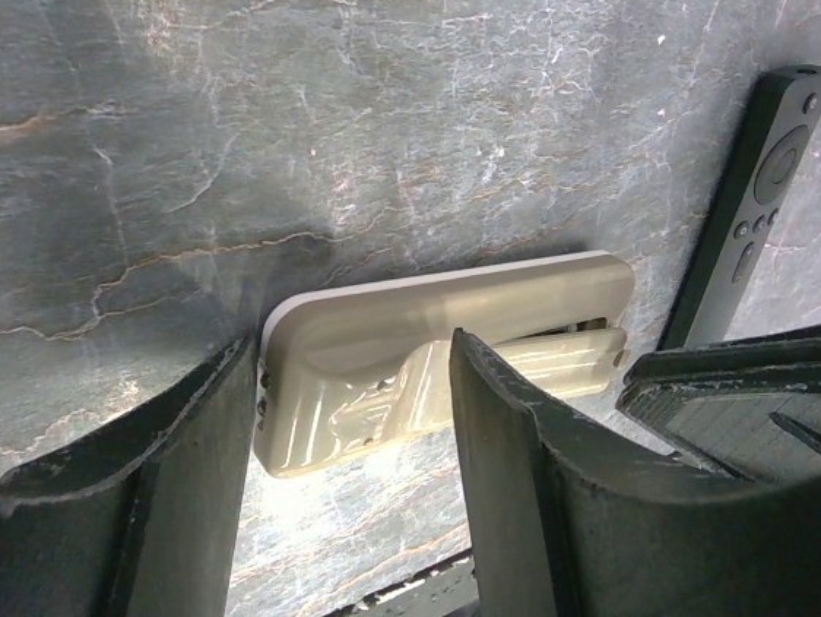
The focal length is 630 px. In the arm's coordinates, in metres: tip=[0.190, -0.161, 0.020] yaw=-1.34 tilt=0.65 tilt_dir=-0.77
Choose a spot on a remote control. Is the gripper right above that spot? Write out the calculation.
Remote control: at (795, 86)
Spot straight below the gripper: (350, 349)
Error right in the picture ≈ 0.185 m
Error up in the picture ≈ 0.036 m
Picture right, in the arm's axes = (cos(yaw), sin(yaw)) = (cos(-1.34), sin(-1.34)) = (0.229, -0.973)
Picture up, in the arm's axes = (-sin(yaw), cos(yaw)) = (0.973, 0.229)
Move = error right × picture right + error up × picture up = 0.185 × (0.229, -0.973) + 0.036 × (0.973, 0.229) = (0.077, -0.172) m
New position = tip + move = (0.190, -0.161) + (0.077, -0.172) = (0.267, -0.333) m
Length of the move = √(0.077² + (-0.172)²) = 0.188 m
Lined up (within 0.02 m)? 0.188 ≥ 0.02, so no
